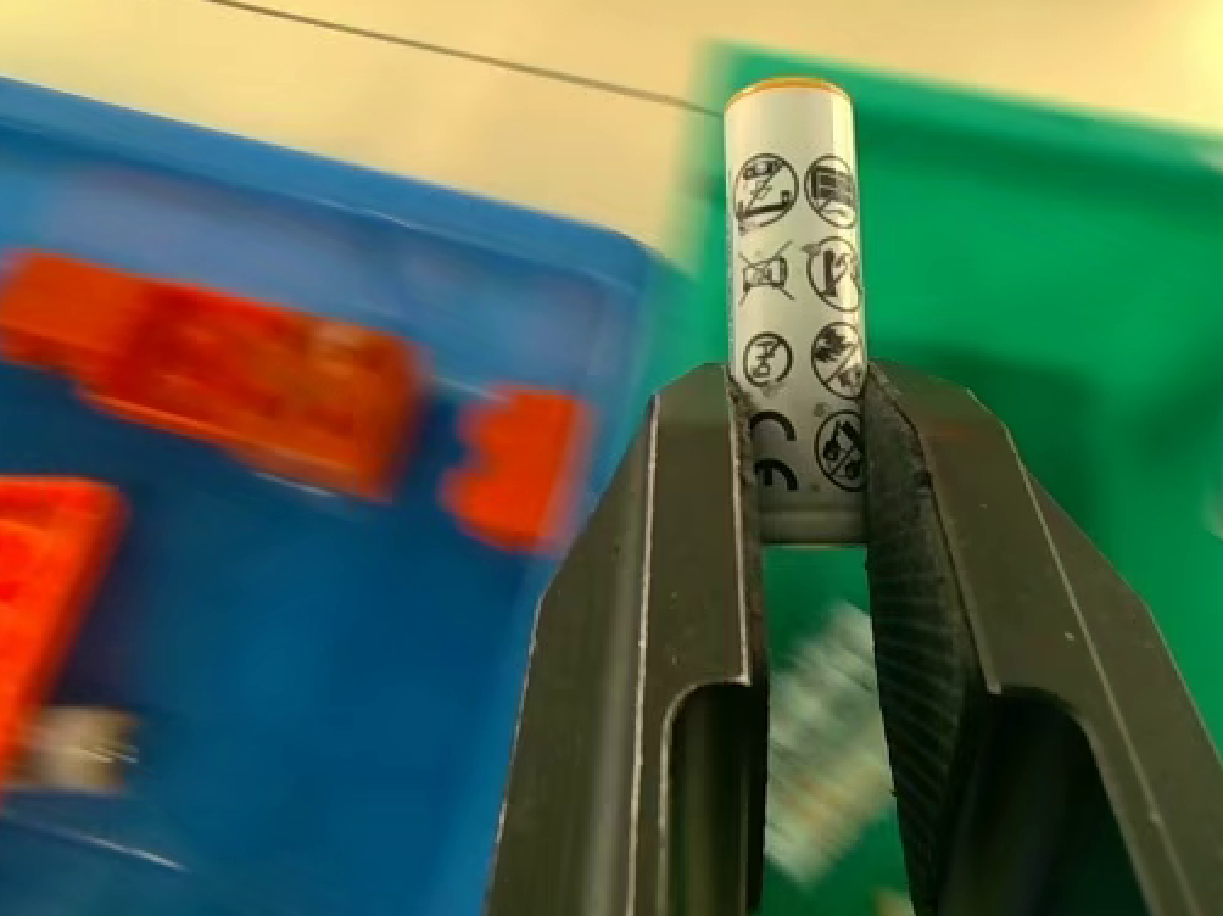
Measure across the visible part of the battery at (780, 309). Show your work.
Actual span ~ 1.3 cm
Edges: (730, 311), (864, 308)
Apparent span = sqrt((864 - 730)**2 + (311 - 308)**2) = 134 px
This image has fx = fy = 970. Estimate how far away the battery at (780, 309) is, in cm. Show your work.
Depth = focal length * actual span / apparent span = 970 * 1.3 / 134 = 9.4 cm
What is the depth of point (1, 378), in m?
0.201
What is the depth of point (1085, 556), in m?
0.064
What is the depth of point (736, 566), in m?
0.063
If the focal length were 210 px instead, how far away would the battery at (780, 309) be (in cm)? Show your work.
Depth = focal length * actual span / apparent span = 210 * 1.3 / 134 = 2.0 cm
